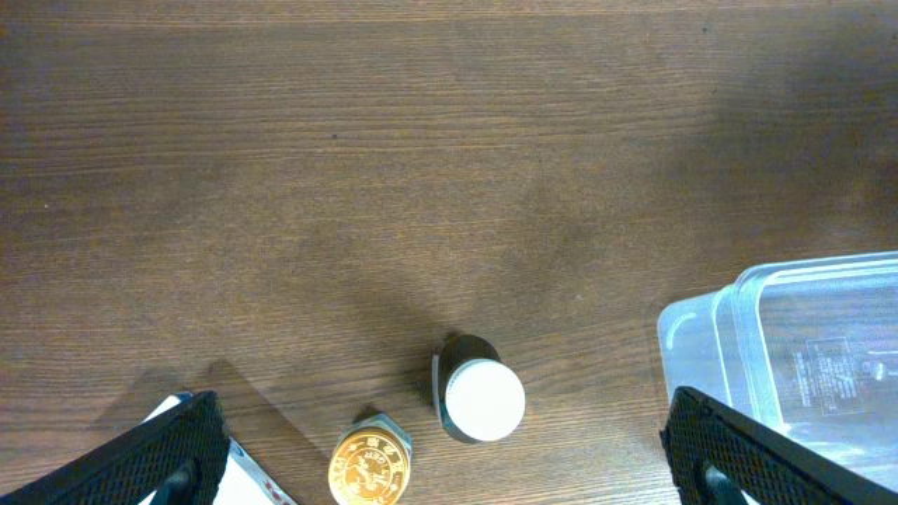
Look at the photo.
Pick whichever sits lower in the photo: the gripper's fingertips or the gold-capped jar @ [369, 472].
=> The gold-capped jar @ [369, 472] is lower in the photo.
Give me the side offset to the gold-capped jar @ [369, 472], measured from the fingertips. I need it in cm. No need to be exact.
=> To line the gripper up with the gold-capped jar @ [369, 472], it needs to move 4 cm to the left.
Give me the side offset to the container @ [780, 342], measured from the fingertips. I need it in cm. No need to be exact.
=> To line the gripper up with the container @ [780, 342], it needs to move 22 cm to the right.
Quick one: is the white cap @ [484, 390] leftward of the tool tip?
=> No.
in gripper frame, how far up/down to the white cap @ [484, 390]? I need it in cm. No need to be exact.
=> The gripper's vertical error to the white cap @ [484, 390], expressed in its own frame, is 5 cm down.
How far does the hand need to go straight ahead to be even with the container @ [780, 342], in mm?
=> To be level with the container @ [780, 342], the gripper must still advance 176 mm.
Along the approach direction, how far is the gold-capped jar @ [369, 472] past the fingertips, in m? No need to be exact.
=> The approach-axis offset between the TCP and the gold-capped jar @ [369, 472] is 0.08 m.
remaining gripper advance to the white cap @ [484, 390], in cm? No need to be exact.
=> To be level with the white cap @ [484, 390], the gripper must still advance 6 cm.
